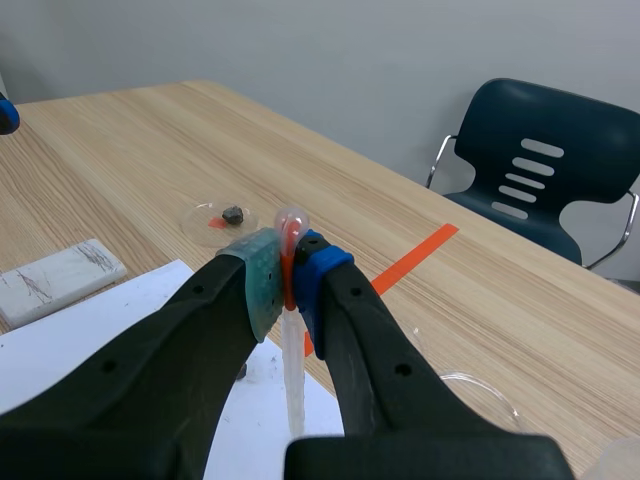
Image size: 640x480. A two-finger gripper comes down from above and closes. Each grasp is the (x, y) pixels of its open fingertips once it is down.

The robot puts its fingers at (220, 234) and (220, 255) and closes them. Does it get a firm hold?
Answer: No

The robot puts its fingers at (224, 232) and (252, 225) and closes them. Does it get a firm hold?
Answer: No

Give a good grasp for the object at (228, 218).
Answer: [[219, 224], [246, 218]]

